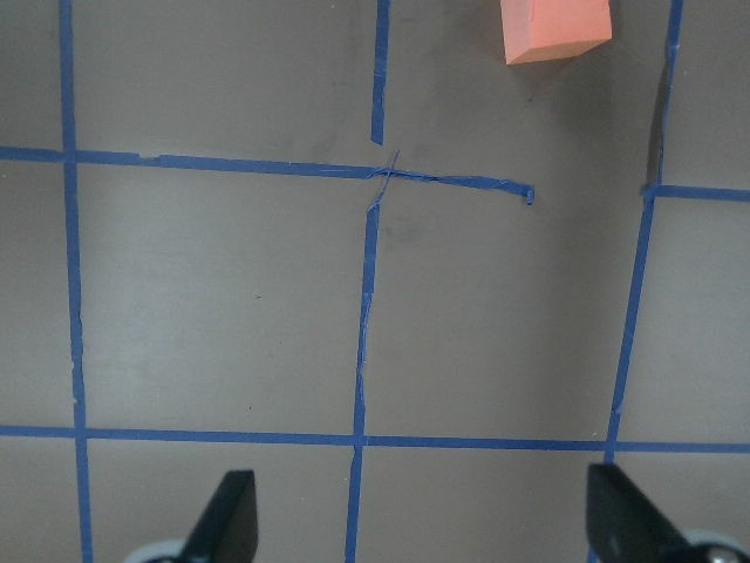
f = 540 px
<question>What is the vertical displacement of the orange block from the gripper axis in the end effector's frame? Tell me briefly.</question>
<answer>A correction of 0.212 metres up.</answer>
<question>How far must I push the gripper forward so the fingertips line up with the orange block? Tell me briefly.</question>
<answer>Roughly 0.245 metres.</answer>
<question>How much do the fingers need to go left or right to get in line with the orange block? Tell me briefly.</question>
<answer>Should be 0.102 metres to the right.</answer>
